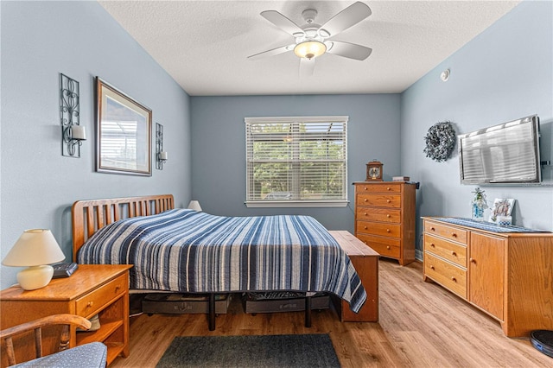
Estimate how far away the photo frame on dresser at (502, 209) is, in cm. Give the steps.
Edges: (490, 220), (515, 199)
Actual size ≈ 31.3 cm
Size in the image = √((515 - 490)² + (220 - 199)²) = 33 px
Focal length ≈ 250 px
Depth = focal length · actual size / size in the image = 250 · 31.3 / 33 = 237.1 cm
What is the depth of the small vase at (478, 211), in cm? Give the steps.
Edges: (479, 201), (479, 220)
Actual size ≈ 20.3 cm
Size in the image = 220 - 201 = 19 px
Depth = focal length · actual size / size in the image = 250 · 20.3 / 19 = 267.1 cm
